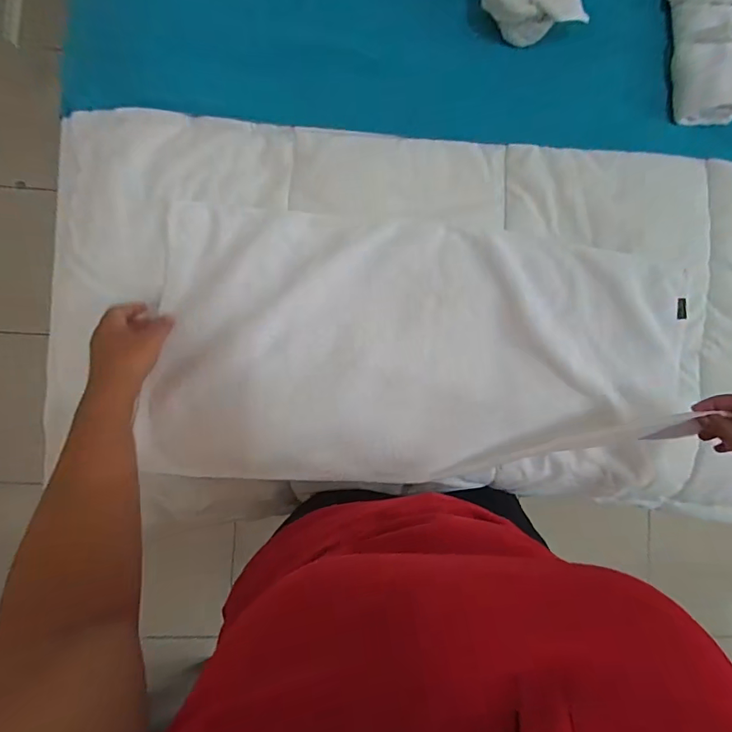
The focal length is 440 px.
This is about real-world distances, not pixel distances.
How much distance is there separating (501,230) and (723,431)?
1.111 ft

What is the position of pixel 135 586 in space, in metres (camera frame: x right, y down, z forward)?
(-0.180, 0.174, 0.372)

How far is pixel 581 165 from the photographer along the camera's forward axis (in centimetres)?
55.3

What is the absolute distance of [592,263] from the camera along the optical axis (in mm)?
549

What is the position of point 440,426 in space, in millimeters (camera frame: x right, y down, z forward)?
(97, 77, 557)

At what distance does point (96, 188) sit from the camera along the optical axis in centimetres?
56.3

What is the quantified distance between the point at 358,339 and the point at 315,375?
70 millimetres

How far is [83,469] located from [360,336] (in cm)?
30.8

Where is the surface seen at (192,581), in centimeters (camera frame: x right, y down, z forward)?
(-21.5, 27.0, 58.5)

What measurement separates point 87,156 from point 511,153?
0.530 metres

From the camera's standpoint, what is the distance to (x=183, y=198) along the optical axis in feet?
1.841

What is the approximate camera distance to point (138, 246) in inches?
22.07

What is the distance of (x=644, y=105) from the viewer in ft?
1.946

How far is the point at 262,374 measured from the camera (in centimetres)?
55.9

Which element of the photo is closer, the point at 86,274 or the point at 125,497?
the point at 125,497

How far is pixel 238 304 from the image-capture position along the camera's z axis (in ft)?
1.841

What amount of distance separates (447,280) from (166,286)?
0.348 meters

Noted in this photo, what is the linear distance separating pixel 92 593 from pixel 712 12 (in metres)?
0.912

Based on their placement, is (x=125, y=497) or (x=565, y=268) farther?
(x=565, y=268)

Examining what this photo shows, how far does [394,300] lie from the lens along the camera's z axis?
561 millimetres

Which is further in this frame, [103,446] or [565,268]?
[565,268]
